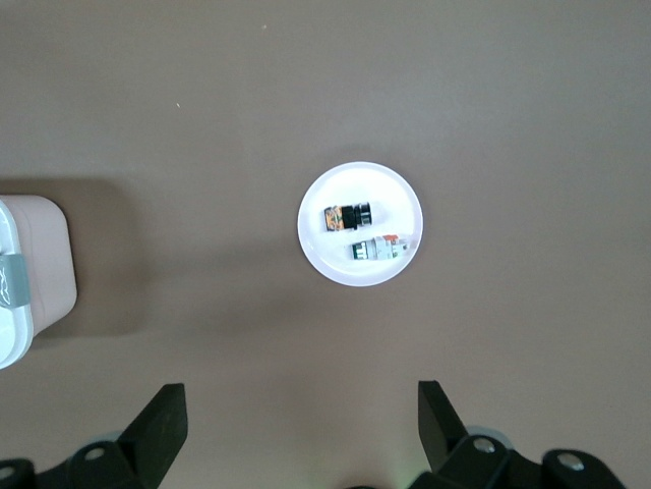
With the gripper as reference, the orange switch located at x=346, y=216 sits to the right.
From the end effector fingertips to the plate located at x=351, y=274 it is 17.5 inches.
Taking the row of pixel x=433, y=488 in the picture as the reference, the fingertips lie above it.
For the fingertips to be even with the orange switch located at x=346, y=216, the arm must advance 17.1 inches.
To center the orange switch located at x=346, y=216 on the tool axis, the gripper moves 1.7 inches right and 2.1 inches up.
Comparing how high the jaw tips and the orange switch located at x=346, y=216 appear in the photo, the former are lower.
